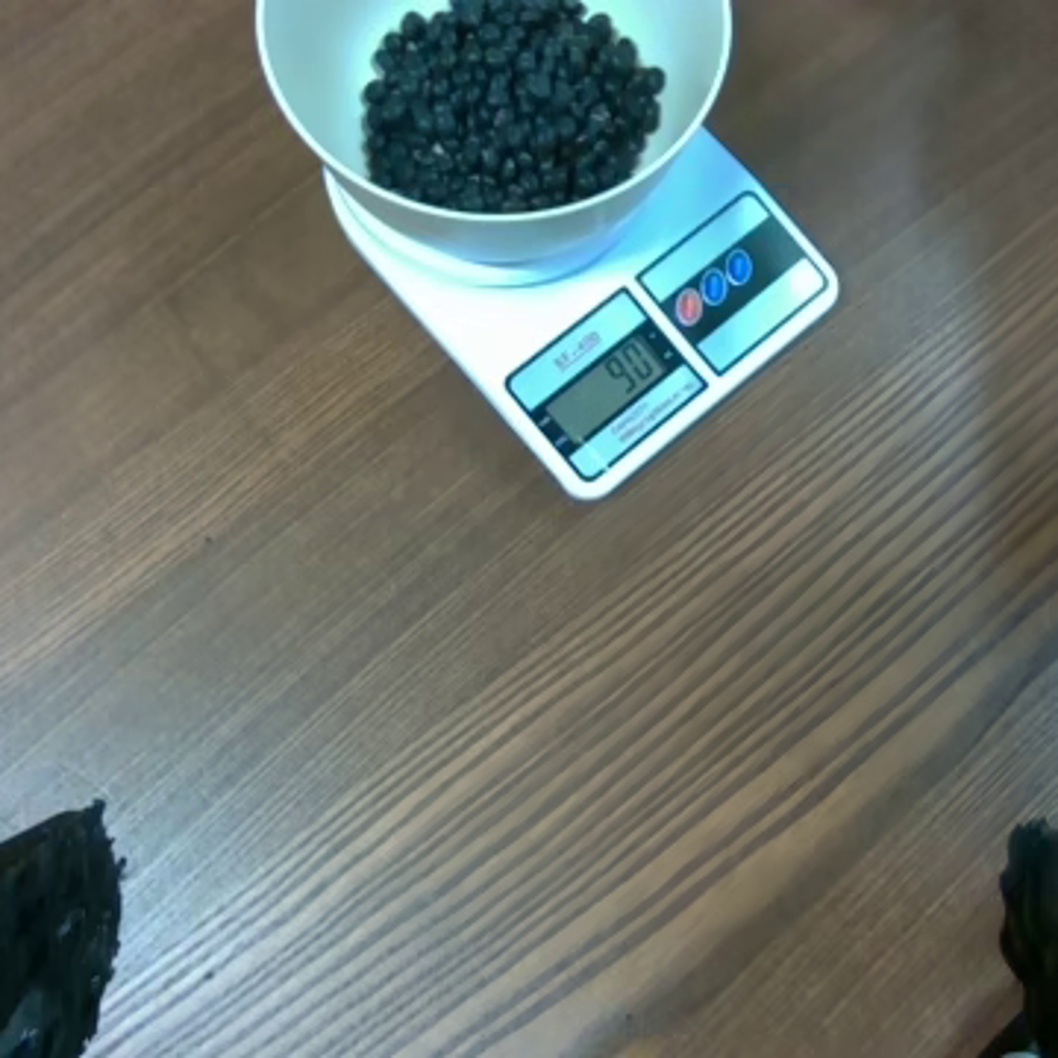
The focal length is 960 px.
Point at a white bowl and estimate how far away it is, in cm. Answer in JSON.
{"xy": [333, 60], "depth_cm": 37.5}
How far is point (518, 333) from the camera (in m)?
0.392
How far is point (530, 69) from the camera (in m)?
0.380
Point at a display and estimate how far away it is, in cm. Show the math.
Position in the image: (627, 371)
Opposite edges: (560, 427), (653, 351)
Apparent size = √((653 − 560)² + (427 − 351)²) = 120 px
Real size ≈ 5.1 cm
Distance = focal length × real size / apparent size = 960 × 5.1 / 120 = 40.8 cm
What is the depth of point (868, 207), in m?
0.437
